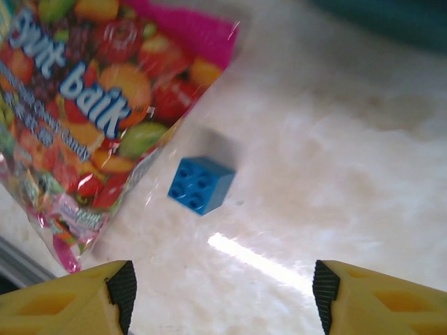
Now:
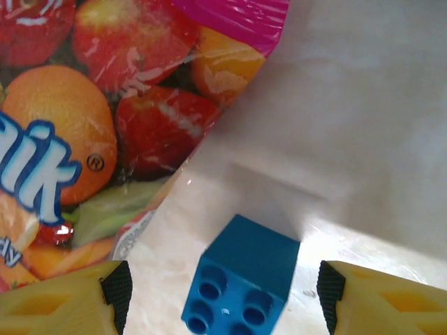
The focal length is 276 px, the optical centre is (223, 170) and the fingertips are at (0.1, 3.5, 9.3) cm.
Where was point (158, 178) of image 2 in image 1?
[167, 124]
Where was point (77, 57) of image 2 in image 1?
[138, 62]
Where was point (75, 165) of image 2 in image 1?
[128, 110]
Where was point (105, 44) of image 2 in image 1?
[152, 58]
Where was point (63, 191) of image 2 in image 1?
[120, 121]
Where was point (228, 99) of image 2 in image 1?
[203, 89]
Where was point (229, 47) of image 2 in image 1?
[206, 65]
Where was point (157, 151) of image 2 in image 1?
[168, 107]
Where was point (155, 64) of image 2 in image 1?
[173, 69]
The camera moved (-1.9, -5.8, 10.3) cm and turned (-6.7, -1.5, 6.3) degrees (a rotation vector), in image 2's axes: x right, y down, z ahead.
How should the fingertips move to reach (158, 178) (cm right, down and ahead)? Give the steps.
Match in image 1: (167, 124)
Lens distortion: small
Without the rotation = (167, 124) rotated by (6.7, 1.5, -6.3) degrees = (167, 97)
Parallax in y = 97 - 178 = -81 px
Pixels from centre = 97 - 170 = -73 px
Depth = (focal length * move down - pixels from centre * move ahead) / parallax = (276 * (-5.8) - (-73) * 10.3) / (-81) = (-1600.8 - (-751.9)) / (-81) = -848.9 / (-81) = 10.5 cm
Right of the camera = (x - centre x) * depth / focal length = (158 - 223) * 10.5 / 276 = -2.5 cm
Down from the camera = (y - centre y) * depth / focal length = (178 - 170) * 10.5 / 276 = 0.3 cm
Offset = (right, down, depth) - fingertips = (-2.5, 0.3, 10.5) - (0.1, 3.5, 9.3) = (-2.6, -3.2, 1.2) cm
Between the fingers? no
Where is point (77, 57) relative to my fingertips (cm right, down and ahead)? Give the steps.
Match in image 1: (138, 62)
Lens distortion: small
Without the rotation = (138, 62) rotated by (6.7, 1.5, -6.3) degrees = (128, 34)
Parallax in x = 128 - 77 = 51 px
Pixels from centre = 128 - 223 = -95 px
Depth = (focal length * move right - pixels from centre * move ahead) / parallax = (276 * (-1.9) - (-95) * 10.3) / 51 = (-524.4 - (-978.5)) / 51 = 454.1 / 51 = 8.9 cm
Right of the camera = (x - centre x) * depth / focal length = (77 - 223) * 8.9 / 276 = -4.7 cm
Down from the camera = (y - centre y) * depth / focal length = (57 - 170) * 8.9 / 276 = -3.6 cm
Offset = (right, down, depth) - fingertips = (-4.7, -3.6, 8.9) - (0.1, 3.5, 9.3) = (-4.8, -7.1, -0.4) cm
Between the fingers? no
